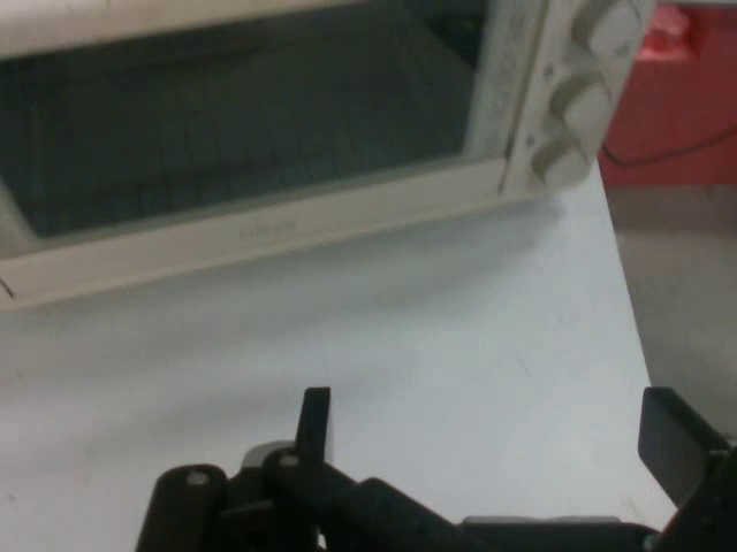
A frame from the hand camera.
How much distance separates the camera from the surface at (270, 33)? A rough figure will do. Looks like 38 cm.
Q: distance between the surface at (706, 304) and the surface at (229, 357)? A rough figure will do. About 98 cm.
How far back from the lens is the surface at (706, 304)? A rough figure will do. Somewhere near 122 cm.
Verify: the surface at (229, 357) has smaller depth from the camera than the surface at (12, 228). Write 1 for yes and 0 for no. 0
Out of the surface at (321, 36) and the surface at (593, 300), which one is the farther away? That's the surface at (593, 300).
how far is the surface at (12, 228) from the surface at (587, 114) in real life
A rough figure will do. That's roughly 41 cm.
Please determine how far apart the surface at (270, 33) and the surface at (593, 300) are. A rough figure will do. It comes to 34 cm.
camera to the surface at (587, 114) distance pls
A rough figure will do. The camera is 51 cm from the surface at (587, 114).
